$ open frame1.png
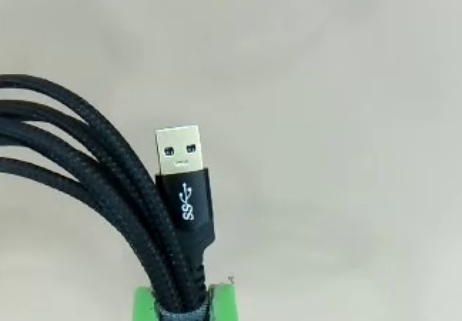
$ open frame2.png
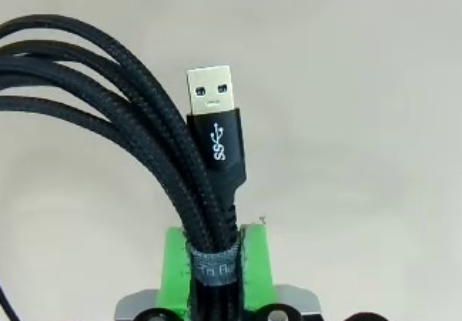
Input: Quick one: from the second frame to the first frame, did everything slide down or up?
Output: Down.
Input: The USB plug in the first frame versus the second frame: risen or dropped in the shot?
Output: Dropped.
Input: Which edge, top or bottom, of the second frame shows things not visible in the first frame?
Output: Bottom.
